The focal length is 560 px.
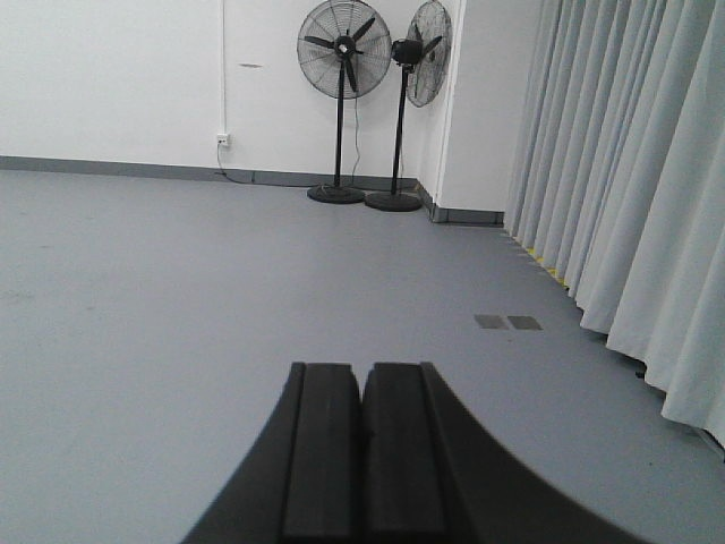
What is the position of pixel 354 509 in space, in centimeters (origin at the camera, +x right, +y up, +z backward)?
(-0.1, -3.9, -8.5)

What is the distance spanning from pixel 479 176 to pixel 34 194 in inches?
105.25

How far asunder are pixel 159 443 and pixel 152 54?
2.96 metres

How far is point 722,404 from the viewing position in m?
1.53

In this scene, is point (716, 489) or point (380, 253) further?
point (380, 253)

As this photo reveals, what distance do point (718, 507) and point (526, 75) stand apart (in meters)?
2.36

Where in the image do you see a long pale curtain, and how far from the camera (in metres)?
[634, 193], 1.908 metres

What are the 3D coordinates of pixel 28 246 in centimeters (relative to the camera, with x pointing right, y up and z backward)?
(-155.3, 3.1, -263.7)

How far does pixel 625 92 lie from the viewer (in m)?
2.06

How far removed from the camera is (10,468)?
133.9 cm

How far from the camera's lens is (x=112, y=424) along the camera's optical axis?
1512 millimetres

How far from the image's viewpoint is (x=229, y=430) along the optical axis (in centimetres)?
151.7

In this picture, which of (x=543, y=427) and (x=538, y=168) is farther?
(x=538, y=168)

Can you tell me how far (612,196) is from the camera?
208.3 centimetres

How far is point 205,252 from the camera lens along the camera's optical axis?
2707 millimetres

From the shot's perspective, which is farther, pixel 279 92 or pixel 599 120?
pixel 279 92

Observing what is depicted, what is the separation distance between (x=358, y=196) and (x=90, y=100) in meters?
1.89

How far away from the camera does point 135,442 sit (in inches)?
57.20
